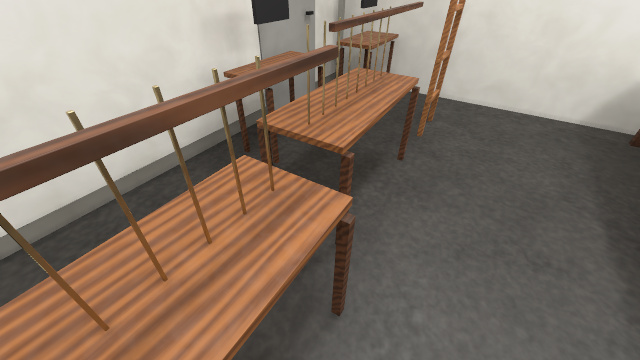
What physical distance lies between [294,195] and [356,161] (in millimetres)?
1614

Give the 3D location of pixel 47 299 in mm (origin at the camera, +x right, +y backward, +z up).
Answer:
(-687, -692, -301)

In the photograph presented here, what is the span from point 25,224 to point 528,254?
315.4 centimetres

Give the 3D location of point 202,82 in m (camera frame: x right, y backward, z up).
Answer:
(-1.041, -2.431, 0.864)

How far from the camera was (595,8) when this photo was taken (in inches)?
107.66

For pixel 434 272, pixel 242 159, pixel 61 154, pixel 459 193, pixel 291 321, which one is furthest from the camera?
pixel 459 193

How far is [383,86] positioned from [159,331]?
192.3cm

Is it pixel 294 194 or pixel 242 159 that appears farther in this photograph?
pixel 242 159

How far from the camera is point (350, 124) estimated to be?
59.37 inches

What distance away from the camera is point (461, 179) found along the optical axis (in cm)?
235.7

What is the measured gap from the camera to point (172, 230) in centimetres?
88.0

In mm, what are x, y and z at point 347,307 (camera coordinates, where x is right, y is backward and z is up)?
(145, -1445, -672)

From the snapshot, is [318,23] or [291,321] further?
[318,23]

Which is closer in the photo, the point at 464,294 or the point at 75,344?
the point at 75,344

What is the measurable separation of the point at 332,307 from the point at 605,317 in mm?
1415

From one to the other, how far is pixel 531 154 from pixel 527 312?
6.121ft

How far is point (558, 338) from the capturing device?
52.53 inches

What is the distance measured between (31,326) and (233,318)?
465 mm

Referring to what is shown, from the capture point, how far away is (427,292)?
1.518 m

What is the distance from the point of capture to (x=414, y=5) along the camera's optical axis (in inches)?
69.32

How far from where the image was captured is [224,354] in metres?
0.598

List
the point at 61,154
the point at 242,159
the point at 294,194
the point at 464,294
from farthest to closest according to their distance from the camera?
the point at 464,294, the point at 242,159, the point at 294,194, the point at 61,154

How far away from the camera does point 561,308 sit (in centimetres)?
145.5
